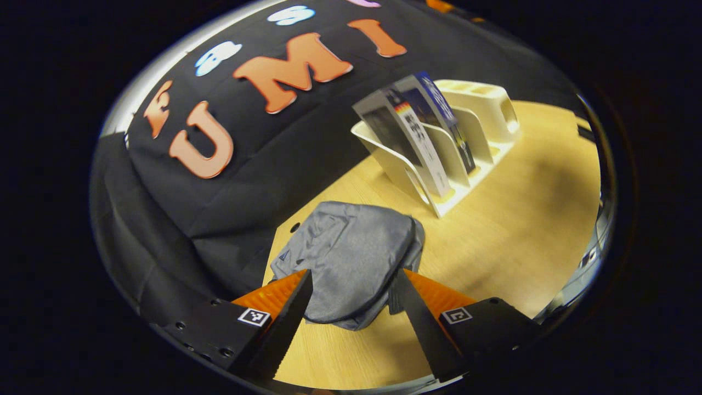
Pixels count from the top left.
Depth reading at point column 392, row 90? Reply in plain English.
Point column 392, row 90 lies at roughly 0.219 metres from the camera.
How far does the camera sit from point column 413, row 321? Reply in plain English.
The range from the camera to point column 413, row 321 is 0.087 metres.
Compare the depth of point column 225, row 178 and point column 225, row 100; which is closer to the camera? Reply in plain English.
Measured from the camera, the closer of point column 225, row 178 and point column 225, row 100 is point column 225, row 100.
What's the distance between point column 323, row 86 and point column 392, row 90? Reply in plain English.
In the real scene, point column 323, row 86 and point column 392, row 90 are separated by 0.445 metres, point to point.
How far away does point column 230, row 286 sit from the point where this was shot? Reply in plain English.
The distance from the camera to point column 230, row 286 is 0.695 metres.
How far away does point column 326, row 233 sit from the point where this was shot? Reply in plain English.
Point column 326, row 233 has a depth from the camera of 0.427 metres.
